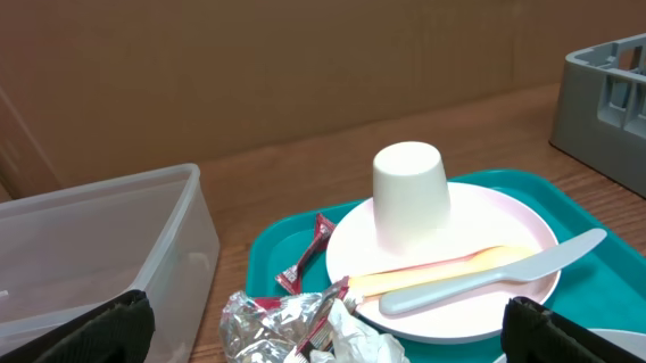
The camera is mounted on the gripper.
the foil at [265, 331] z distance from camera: 26 centimetres
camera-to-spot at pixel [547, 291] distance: 25 centimetres
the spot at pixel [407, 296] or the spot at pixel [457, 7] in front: the spot at pixel [407, 296]
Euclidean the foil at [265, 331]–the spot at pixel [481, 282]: 16 centimetres
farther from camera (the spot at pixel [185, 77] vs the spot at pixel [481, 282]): the spot at pixel [185, 77]
